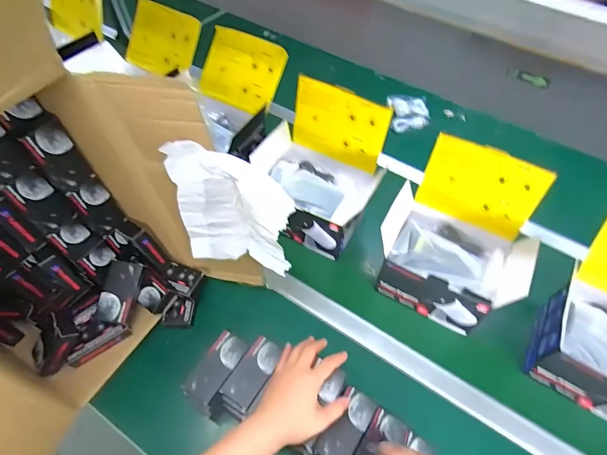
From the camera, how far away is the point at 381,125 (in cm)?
71.1

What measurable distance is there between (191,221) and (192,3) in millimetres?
989

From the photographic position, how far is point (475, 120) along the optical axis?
41.77 inches

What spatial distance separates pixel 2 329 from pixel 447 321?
31.22 inches

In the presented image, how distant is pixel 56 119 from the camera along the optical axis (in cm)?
53.6

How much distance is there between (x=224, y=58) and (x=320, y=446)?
82.8 cm

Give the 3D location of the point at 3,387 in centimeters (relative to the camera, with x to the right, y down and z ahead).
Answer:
(-39.2, 21.0, 52.1)

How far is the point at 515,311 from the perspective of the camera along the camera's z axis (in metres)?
0.82

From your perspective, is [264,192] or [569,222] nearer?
[264,192]

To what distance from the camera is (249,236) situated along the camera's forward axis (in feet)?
2.01

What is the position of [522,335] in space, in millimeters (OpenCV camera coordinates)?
(483, 237, 808)

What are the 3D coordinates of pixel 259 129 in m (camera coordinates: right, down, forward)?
(-0.100, -0.227, 0.880)

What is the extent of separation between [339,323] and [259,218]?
37.6 cm

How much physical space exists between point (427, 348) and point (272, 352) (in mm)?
483

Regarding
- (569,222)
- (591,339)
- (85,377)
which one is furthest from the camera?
(569,222)

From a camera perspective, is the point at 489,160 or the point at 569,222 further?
the point at 569,222

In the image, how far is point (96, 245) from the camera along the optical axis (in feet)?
2.22

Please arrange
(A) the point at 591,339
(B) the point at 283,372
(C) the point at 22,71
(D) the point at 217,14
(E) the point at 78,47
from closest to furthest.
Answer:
1. (C) the point at 22,71
2. (B) the point at 283,372
3. (A) the point at 591,339
4. (E) the point at 78,47
5. (D) the point at 217,14

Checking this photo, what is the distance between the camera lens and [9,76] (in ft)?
1.15

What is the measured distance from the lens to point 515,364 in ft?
2.68

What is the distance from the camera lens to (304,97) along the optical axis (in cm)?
75.6

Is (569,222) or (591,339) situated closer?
(591,339)

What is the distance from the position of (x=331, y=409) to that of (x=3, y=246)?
0.53 meters
